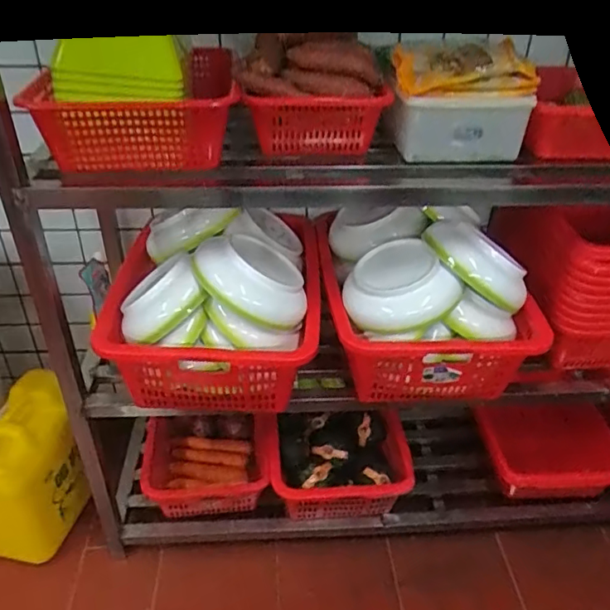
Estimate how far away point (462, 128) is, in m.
0.909
